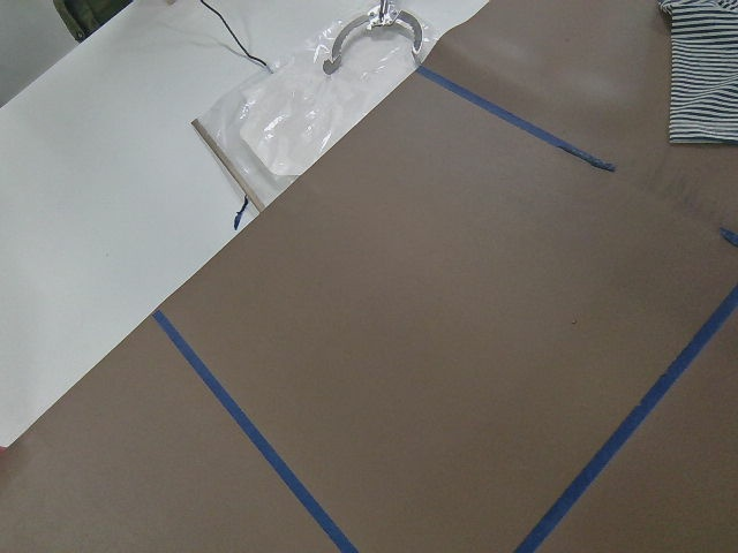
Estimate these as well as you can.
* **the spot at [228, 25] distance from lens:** 91cm
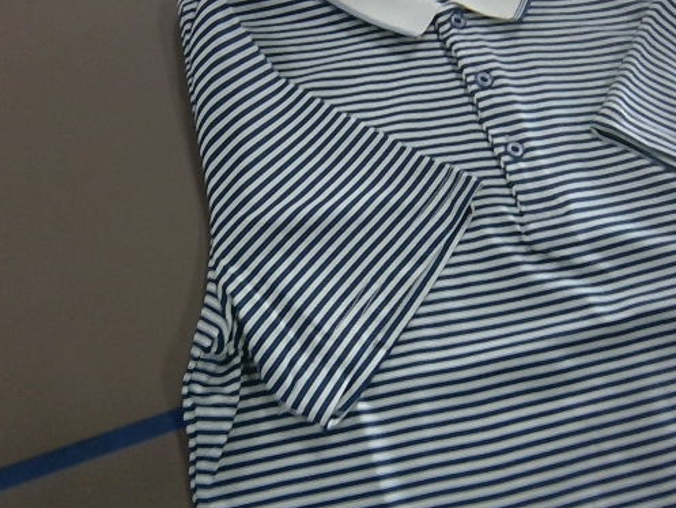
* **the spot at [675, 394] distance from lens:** 33cm
